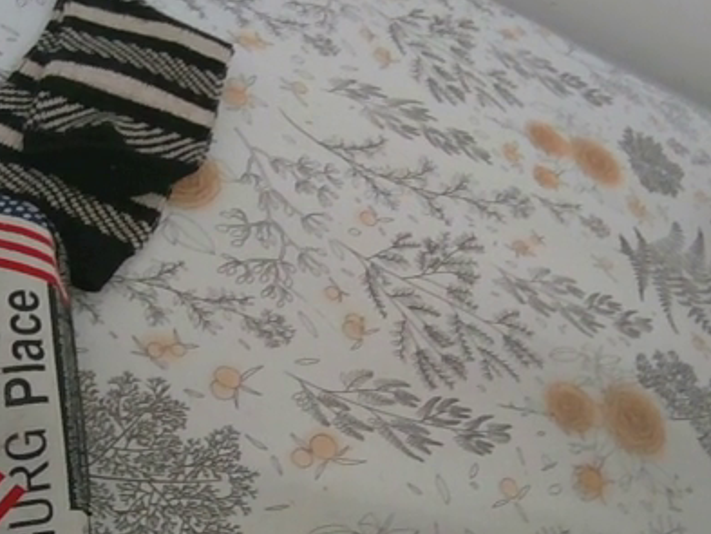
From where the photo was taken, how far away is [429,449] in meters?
0.307

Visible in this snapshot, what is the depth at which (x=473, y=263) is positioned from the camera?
38.6 centimetres

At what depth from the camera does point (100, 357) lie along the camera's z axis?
267 millimetres

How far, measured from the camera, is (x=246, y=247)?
32.6cm

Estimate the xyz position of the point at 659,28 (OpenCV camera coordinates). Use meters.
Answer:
(0.256, -0.200, 0.624)

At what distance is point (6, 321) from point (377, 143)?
23.7cm

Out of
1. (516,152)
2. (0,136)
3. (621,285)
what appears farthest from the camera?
(516,152)

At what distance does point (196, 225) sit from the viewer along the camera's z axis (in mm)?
321

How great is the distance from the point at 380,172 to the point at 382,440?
0.156m

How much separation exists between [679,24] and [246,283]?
1.601 ft

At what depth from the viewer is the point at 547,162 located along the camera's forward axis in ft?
1.537

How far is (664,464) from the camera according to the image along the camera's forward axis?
36.3 centimetres

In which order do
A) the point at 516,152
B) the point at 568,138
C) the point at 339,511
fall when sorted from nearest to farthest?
the point at 339,511 → the point at 516,152 → the point at 568,138

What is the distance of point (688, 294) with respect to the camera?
45.6 centimetres

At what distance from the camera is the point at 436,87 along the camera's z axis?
0.461m

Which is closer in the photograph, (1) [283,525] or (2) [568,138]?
(1) [283,525]

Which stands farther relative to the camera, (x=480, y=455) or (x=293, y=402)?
(x=480, y=455)

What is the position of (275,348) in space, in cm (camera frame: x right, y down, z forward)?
(-3.4, 3.5, 30.2)

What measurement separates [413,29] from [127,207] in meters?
0.260

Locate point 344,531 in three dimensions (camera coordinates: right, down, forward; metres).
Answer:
(-0.004, 0.103, 0.269)

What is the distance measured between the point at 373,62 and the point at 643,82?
10.35 inches

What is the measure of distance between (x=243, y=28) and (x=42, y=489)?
29.1cm

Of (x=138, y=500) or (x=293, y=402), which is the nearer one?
(x=138, y=500)
